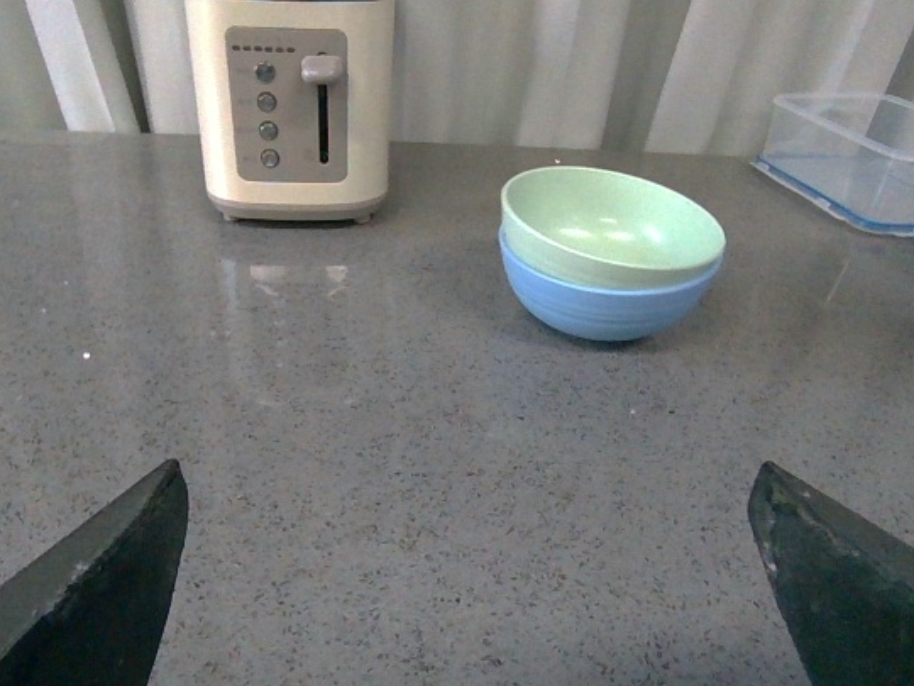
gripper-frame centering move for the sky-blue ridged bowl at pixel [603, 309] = 109 millimeters to the right, 108 millimeters down.
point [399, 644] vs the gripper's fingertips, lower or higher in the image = Lower.
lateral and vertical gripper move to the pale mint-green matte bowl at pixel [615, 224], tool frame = 148 millimeters to the right, 100 millimeters down.
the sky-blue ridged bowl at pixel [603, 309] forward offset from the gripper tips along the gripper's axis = 269 millimeters.
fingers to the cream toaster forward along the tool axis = 438 millimeters.
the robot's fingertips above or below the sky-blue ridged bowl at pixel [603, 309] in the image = Below.
